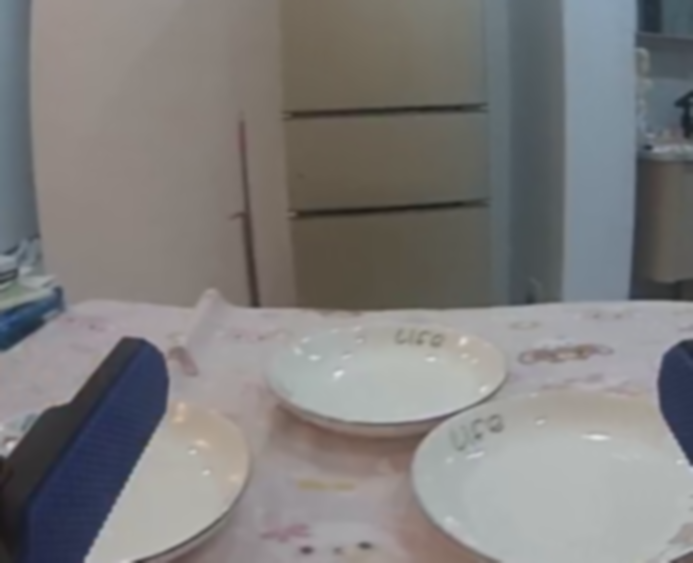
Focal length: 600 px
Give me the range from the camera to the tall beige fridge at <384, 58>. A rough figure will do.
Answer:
5ft or so.
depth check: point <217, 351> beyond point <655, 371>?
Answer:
yes
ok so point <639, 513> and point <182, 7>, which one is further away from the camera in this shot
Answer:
The more distant is point <182, 7>.
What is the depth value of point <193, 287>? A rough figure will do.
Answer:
Estimated at 6ft.
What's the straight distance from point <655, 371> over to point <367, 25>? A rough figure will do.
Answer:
That's roughly 4ft.
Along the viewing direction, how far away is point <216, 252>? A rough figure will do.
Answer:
About 6ft from the camera.
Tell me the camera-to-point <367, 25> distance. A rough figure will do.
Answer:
Its depth is about 4ft.
